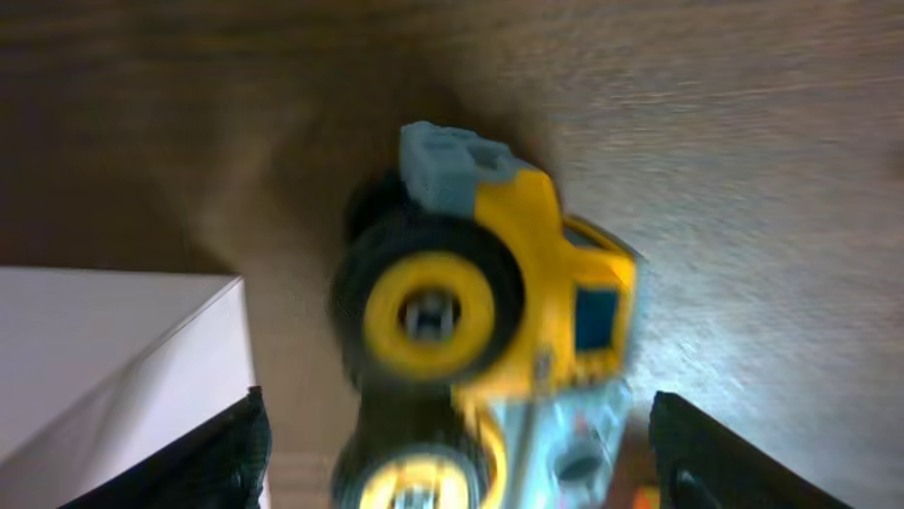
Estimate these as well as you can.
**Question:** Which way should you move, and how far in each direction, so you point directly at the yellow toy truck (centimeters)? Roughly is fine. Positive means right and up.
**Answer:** (1, 3)

